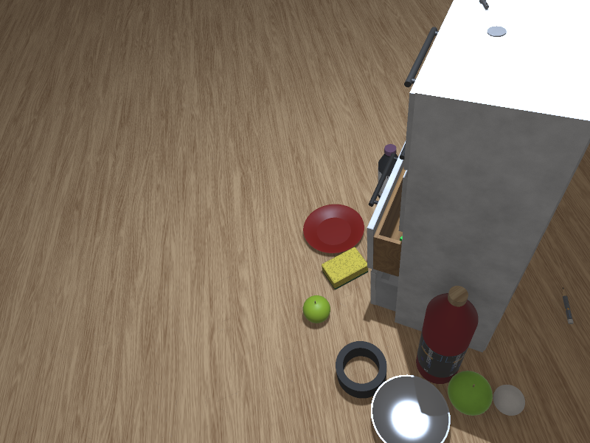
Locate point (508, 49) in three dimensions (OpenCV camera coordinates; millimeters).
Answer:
(272, -218, 578)

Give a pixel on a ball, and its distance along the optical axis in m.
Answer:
[509, 399], 0.866 m

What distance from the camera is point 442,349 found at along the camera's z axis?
816 millimetres

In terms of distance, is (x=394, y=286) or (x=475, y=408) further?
(x=394, y=286)

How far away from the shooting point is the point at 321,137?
1464 mm

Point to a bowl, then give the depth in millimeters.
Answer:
(410,411), 924 millimeters

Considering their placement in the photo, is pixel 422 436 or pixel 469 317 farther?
pixel 422 436

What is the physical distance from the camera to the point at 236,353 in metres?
1.054

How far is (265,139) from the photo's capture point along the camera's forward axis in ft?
4.908

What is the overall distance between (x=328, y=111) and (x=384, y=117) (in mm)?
190

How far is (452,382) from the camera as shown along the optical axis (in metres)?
0.896

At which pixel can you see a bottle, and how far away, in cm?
[445, 335], 77.3 cm

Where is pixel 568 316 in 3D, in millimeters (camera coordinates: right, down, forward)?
(600, 207, 994)

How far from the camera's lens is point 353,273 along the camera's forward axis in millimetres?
1107

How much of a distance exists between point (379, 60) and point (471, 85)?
3.994 ft

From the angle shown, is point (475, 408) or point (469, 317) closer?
point (469, 317)

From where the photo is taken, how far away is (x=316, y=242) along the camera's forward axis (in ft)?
3.942

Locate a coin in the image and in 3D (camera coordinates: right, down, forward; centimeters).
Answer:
(496,31), at (26.7, -25.2, 60.2)

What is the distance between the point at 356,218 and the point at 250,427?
22.80 inches

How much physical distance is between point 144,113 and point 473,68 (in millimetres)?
1369

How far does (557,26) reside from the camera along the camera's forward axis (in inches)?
23.36
